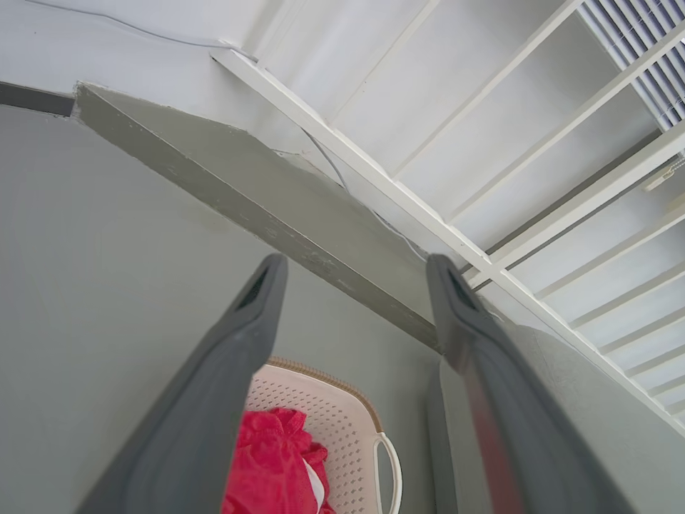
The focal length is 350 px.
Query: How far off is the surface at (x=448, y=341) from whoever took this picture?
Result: Estimated at 8.6cm.
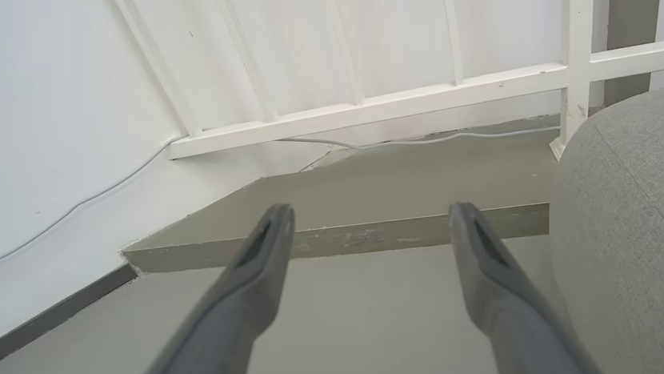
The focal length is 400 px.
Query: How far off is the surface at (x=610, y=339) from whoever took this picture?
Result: Estimated at 30.3cm.
